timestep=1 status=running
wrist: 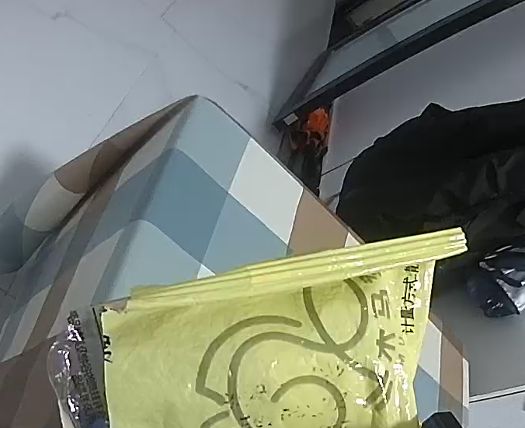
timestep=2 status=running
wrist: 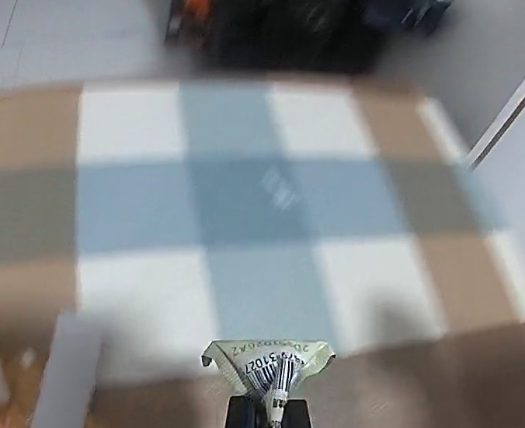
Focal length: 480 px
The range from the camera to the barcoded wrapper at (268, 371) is 10.8 centimetres.
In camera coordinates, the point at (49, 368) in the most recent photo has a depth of 17.9 centimetres.
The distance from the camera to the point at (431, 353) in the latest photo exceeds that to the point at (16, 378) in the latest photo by 5.8 centimetres.
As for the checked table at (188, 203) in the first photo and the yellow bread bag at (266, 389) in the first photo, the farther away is the checked table.
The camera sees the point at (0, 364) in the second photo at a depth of 18.4 centimetres.
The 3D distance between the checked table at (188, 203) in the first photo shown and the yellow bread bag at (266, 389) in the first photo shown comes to 21.8 centimetres.
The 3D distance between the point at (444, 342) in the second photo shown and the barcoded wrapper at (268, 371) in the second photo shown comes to 17.0 centimetres.
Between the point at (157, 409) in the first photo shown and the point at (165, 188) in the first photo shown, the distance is 21.2 centimetres.
